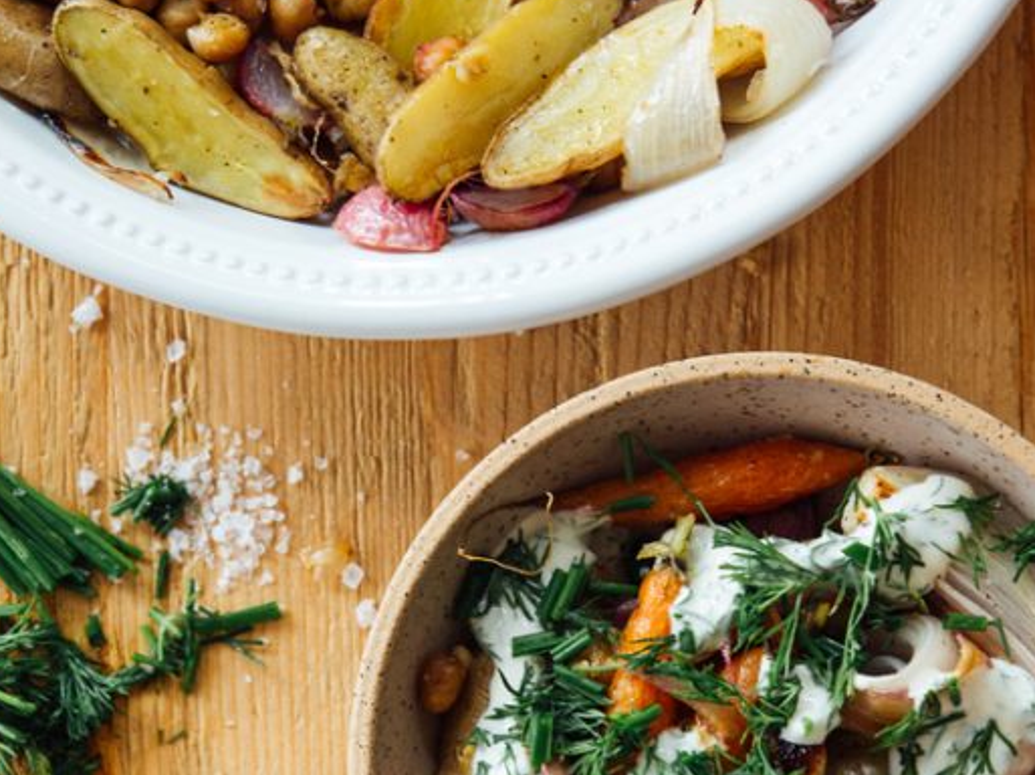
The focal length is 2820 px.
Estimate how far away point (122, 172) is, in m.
0.535
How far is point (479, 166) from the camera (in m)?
0.532
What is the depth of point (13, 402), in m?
0.589
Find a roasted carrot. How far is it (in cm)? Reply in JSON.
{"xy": [723, 483], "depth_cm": 54.2}
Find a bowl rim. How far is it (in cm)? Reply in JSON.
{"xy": [759, 374], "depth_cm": 52.2}
